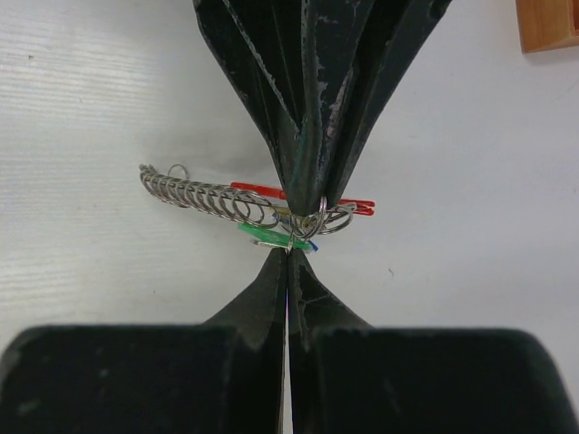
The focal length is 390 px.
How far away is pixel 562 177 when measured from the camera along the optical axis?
41.3 cm

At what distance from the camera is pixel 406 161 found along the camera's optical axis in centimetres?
34.2

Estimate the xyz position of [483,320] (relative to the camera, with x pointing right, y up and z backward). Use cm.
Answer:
(19.6, -10.4, -39.1)

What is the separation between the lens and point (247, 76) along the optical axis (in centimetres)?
12.7

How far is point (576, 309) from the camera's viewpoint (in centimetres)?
43.8

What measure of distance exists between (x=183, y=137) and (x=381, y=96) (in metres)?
0.195

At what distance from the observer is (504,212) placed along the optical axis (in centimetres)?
38.8

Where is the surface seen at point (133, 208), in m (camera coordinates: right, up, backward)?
(-0.108, 0.006, -0.269)

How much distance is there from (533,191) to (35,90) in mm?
447

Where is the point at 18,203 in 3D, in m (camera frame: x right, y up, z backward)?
(-0.172, 0.009, -0.246)

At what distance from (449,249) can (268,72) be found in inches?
12.13

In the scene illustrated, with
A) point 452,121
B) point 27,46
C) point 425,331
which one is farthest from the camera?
point 452,121

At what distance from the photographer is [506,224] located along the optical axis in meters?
0.390

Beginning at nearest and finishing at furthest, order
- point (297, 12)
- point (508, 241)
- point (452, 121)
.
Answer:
point (297, 12) → point (452, 121) → point (508, 241)

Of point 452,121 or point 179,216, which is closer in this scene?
point 179,216

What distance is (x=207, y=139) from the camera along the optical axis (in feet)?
0.925

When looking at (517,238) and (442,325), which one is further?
(517,238)

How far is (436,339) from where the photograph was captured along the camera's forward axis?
0.034 metres

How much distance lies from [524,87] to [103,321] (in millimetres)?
433

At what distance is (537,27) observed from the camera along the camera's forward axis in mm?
359

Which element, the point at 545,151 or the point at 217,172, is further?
the point at 545,151

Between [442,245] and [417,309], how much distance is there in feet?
0.211

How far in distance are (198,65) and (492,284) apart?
0.342 meters
